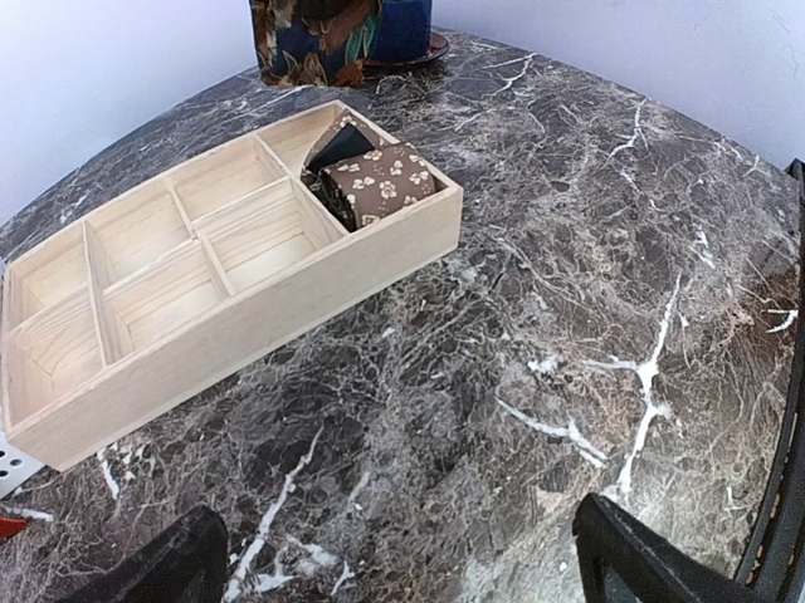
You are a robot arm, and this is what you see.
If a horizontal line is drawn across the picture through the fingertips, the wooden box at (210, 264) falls above it.
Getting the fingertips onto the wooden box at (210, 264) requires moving 4.6 inches left, 0.3 inches up and 6.9 inches forward.
